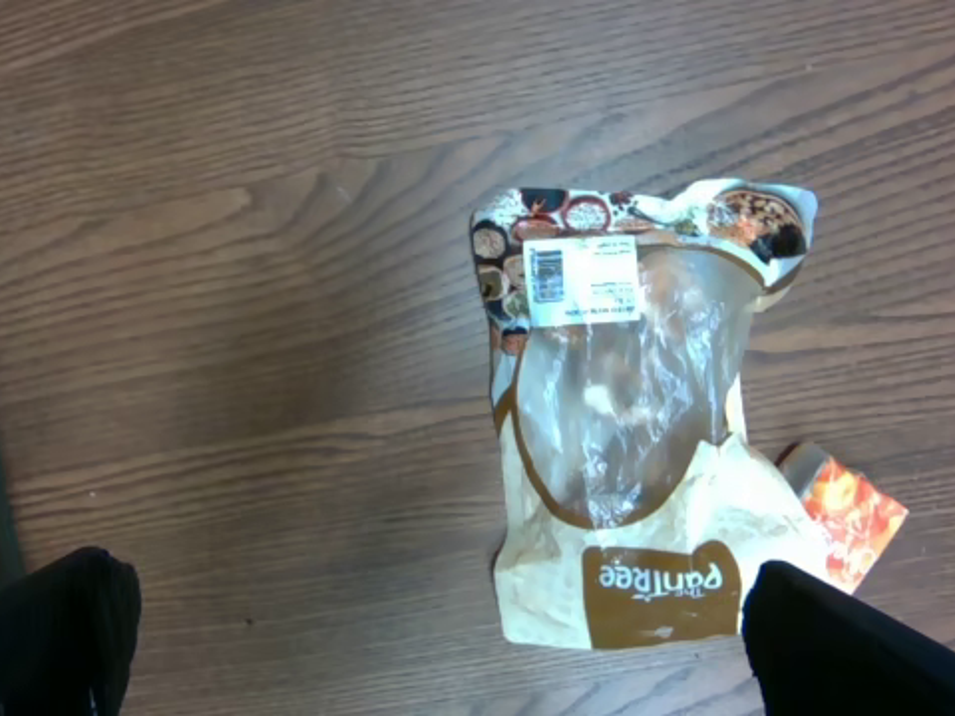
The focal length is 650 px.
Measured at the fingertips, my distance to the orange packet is 11.1in.
